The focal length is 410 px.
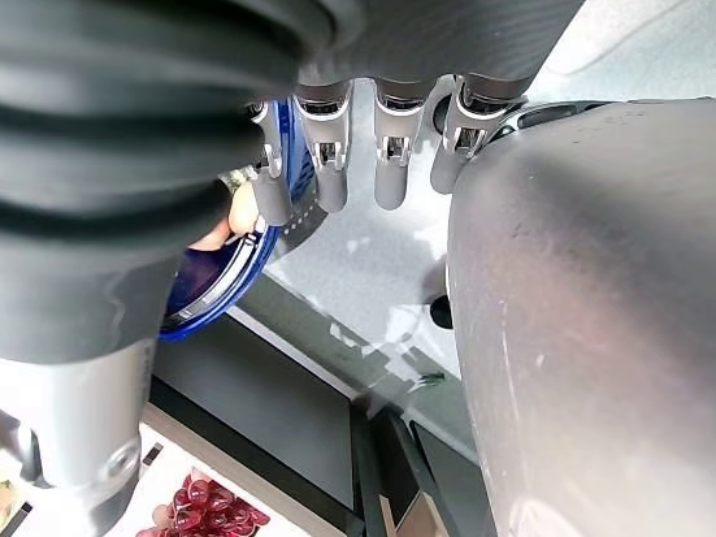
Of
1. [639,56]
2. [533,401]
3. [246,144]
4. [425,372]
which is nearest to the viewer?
[246,144]

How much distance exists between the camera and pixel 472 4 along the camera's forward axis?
7.2 centimetres

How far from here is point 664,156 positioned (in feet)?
0.321

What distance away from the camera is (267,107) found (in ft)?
0.413

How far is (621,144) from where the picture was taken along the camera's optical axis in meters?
0.108

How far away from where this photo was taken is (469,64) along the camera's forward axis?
0.089 meters

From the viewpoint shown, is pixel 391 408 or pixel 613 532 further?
pixel 391 408

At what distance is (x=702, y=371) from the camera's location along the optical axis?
0.206 ft

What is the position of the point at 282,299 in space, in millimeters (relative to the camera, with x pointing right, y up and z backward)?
(-145, -63, -798)

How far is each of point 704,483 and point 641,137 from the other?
83 millimetres

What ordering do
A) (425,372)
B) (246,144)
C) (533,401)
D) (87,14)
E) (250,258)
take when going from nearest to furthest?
(87,14) → (246,144) → (533,401) → (250,258) → (425,372)

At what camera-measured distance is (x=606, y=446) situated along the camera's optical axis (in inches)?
2.65

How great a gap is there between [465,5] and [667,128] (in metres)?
0.067

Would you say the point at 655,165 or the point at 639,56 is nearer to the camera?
the point at 655,165

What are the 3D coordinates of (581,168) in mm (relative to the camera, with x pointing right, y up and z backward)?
(57, 25, -109)

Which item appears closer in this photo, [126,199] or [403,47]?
[126,199]

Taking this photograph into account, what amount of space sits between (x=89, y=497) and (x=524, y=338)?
0.089 m

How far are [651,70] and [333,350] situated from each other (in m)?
0.673

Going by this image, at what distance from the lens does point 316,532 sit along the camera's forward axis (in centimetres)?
37.5

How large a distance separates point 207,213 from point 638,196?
0.088m

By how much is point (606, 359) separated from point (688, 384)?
0.013m

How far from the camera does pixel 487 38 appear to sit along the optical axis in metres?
0.081

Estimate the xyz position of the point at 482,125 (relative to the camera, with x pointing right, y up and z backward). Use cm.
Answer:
(4.0, 4.5, -13.7)
